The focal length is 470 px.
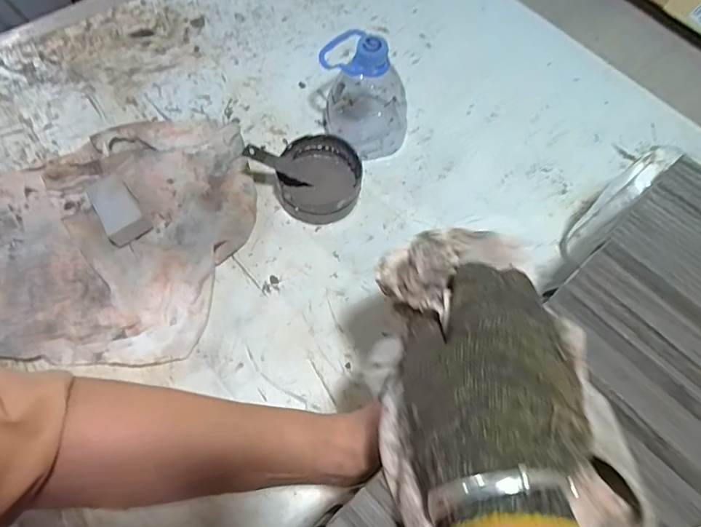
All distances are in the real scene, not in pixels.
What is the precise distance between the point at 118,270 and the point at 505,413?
396 millimetres

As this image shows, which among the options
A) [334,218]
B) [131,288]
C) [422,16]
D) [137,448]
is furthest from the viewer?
[422,16]

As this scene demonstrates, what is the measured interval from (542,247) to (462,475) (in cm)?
38.0

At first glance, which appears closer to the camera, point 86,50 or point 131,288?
point 131,288

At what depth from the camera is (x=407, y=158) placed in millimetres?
568

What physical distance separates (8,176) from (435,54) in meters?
0.543

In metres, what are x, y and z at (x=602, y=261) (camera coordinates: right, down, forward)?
(0.180, -0.001, 0.336)

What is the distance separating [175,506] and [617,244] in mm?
399

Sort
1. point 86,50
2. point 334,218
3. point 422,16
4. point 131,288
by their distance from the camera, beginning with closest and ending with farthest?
point 131,288, point 334,218, point 86,50, point 422,16

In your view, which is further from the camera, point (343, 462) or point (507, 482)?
point (343, 462)

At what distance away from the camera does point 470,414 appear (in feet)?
0.679

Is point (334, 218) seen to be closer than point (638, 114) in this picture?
Yes

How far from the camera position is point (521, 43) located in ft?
2.205

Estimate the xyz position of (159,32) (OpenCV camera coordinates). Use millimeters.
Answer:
(-262, -317, 644)

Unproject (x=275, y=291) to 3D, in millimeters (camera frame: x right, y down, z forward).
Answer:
(-76, 28, 476)

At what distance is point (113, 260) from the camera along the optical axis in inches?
18.43

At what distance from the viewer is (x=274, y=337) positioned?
45.0 centimetres

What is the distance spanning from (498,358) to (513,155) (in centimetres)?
42.6

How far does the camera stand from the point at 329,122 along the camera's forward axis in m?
0.580

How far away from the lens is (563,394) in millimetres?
225

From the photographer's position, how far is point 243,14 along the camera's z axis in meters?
0.666

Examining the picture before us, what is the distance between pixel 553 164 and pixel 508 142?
0.200 feet

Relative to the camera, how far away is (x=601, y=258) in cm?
33.8
